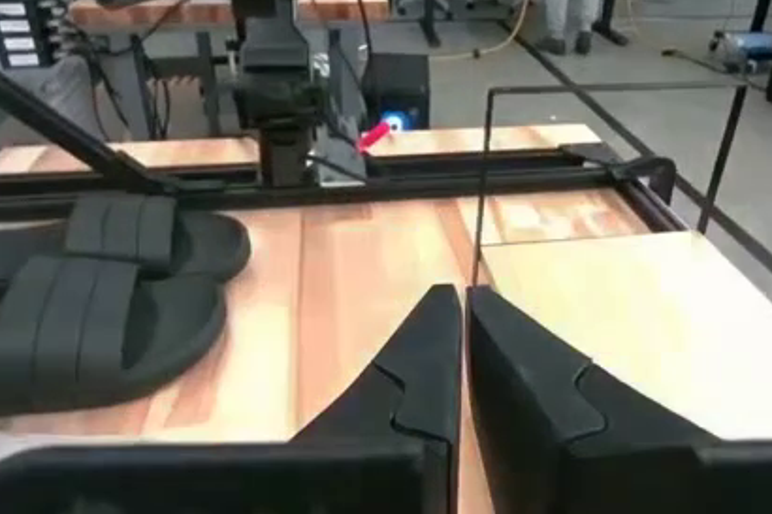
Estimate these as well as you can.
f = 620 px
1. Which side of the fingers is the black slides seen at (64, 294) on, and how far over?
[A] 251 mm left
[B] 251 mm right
[A] 251 mm left
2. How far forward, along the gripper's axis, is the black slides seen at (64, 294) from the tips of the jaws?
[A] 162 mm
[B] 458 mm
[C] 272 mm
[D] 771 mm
[C] 272 mm
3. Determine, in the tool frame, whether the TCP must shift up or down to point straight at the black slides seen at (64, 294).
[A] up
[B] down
[B] down
